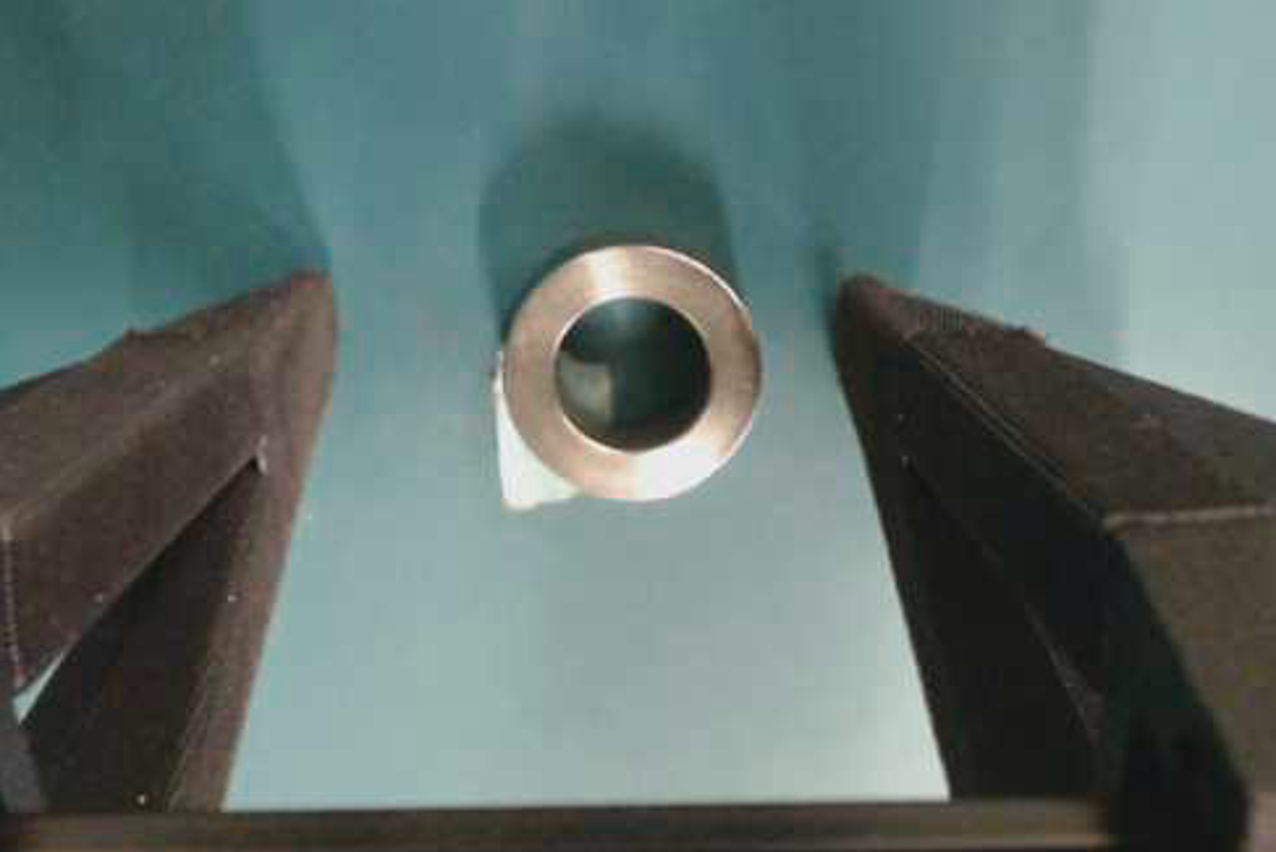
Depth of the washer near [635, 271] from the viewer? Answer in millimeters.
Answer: 148 mm
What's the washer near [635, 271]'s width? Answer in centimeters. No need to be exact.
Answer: 2 cm
